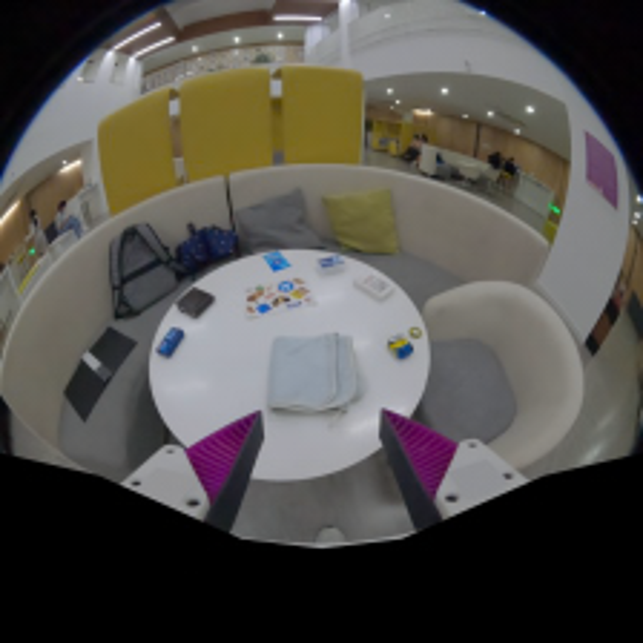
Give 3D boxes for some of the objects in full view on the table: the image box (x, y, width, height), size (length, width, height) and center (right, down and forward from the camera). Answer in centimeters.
- folded light blue cloth: [267, 333, 92, 80]; [20.6, 20.2, 3.3]; [-2.2, 11.8, 58.7] cm

